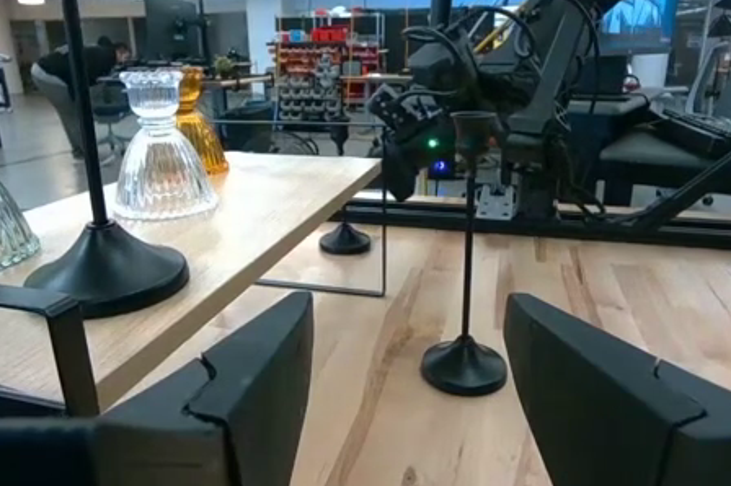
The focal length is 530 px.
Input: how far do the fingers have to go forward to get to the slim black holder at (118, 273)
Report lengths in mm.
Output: I'd say 123 millimetres.
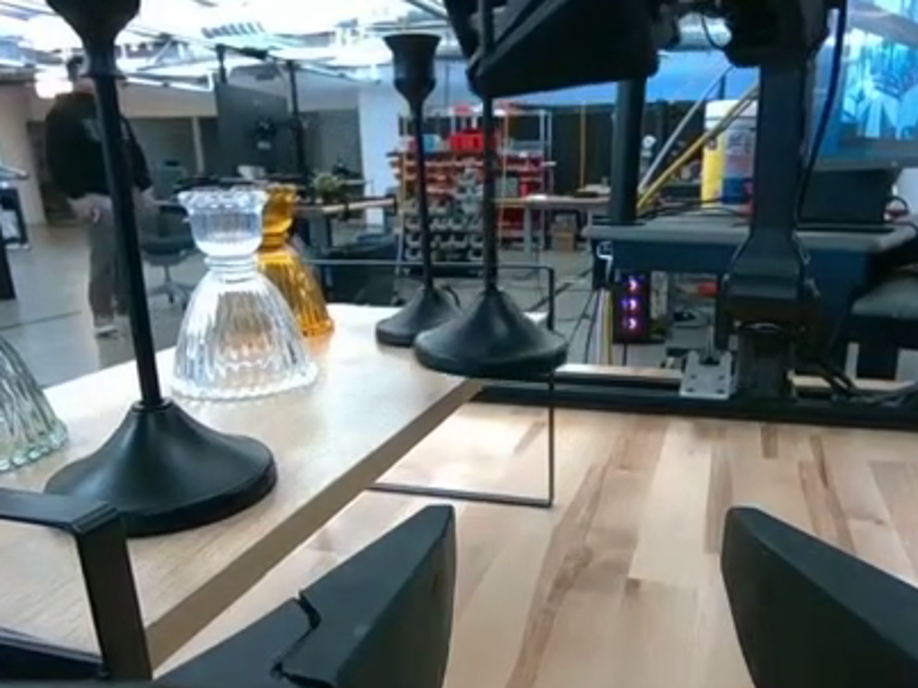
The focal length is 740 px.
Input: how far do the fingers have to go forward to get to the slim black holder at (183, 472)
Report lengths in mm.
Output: I'd say 124 millimetres.
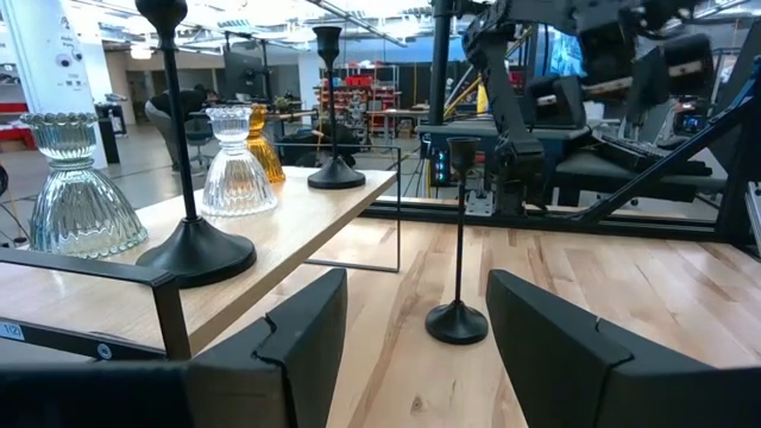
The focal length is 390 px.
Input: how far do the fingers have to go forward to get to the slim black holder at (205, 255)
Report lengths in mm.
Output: I'd say 123 millimetres.
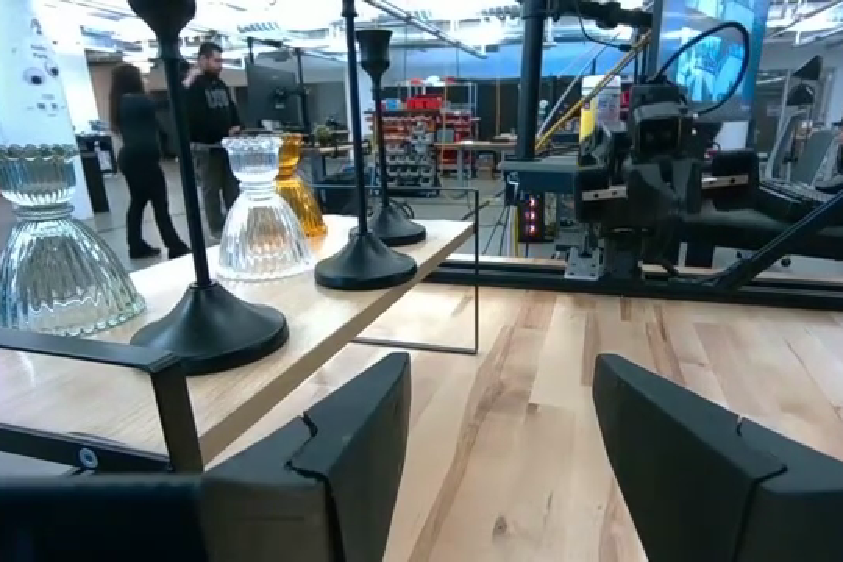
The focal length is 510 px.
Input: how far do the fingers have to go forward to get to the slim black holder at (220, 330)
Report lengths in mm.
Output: I'd say 124 millimetres.
